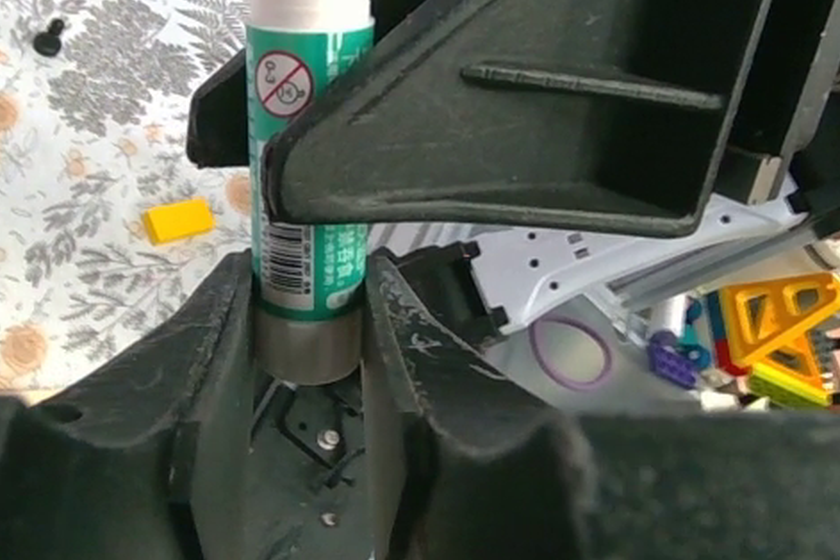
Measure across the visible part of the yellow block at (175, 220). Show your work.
Physical span ≈ 5.3 cm
Endpoints: (144, 228), (210, 213)
Span in pixels = sqrt((210 - 144)^2 + (228 - 213)^2) = 68 px
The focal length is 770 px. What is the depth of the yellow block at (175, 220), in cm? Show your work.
Depth = focal length * physical span / span in pixels = 770 * 5.3 / 68 = 60.0 cm
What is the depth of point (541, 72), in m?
0.12
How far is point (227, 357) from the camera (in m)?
0.10
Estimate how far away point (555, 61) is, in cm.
12.5
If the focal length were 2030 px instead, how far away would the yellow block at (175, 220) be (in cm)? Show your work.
Depth = focal length * physical span / span in pixels = 2030 * 5.3 / 68 = 158.2 cm
